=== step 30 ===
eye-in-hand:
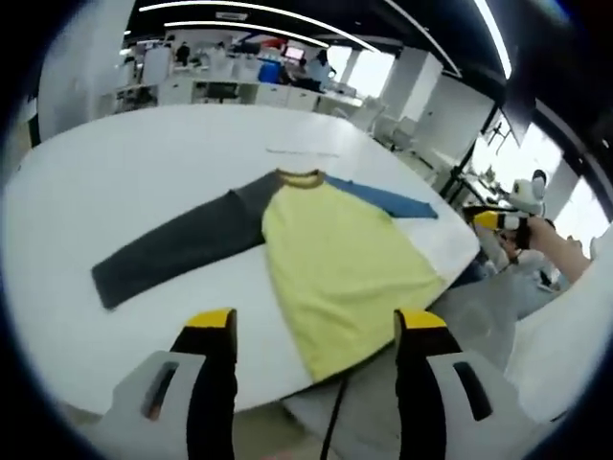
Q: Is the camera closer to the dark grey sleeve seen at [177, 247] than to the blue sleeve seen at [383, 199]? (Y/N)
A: Y.
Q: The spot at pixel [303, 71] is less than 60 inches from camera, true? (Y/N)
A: N.
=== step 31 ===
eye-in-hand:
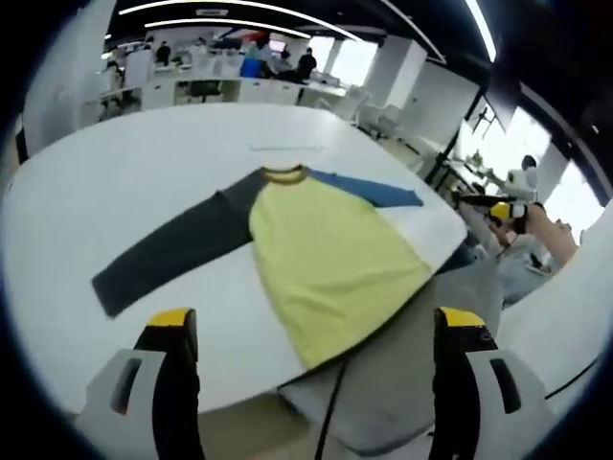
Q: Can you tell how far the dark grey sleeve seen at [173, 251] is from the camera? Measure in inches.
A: 10.8 inches.
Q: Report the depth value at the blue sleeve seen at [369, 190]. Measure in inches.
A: 23.9 inches.
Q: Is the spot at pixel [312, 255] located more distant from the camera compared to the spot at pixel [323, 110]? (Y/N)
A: N.
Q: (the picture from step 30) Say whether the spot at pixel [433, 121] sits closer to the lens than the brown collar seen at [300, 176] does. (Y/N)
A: N.
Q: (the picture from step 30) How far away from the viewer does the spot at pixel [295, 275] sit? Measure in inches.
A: 12.1 inches.
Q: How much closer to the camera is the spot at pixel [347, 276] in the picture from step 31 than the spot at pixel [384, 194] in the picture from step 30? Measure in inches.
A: 10.3 inches.
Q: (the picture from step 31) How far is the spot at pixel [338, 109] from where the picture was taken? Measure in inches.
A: 90.3 inches.
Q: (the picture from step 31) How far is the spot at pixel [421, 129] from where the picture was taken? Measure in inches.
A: 161.0 inches.
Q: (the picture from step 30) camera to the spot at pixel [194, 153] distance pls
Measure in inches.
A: 18.4 inches.
